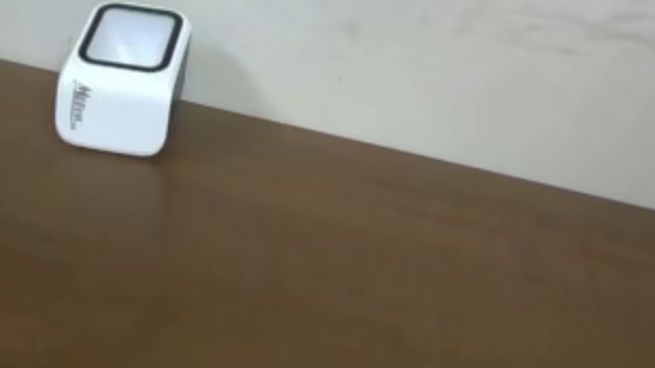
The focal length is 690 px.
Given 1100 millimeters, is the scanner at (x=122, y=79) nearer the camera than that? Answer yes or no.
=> yes
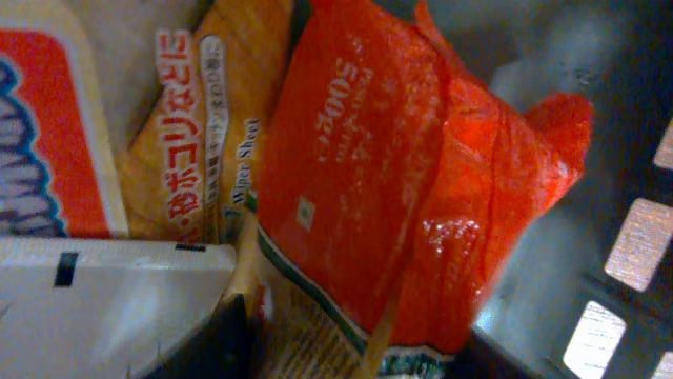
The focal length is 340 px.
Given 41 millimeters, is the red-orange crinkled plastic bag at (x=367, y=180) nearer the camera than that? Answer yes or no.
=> no
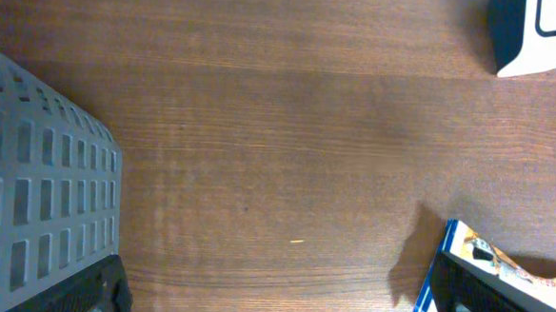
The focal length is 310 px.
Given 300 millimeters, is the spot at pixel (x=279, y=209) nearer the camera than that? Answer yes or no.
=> no
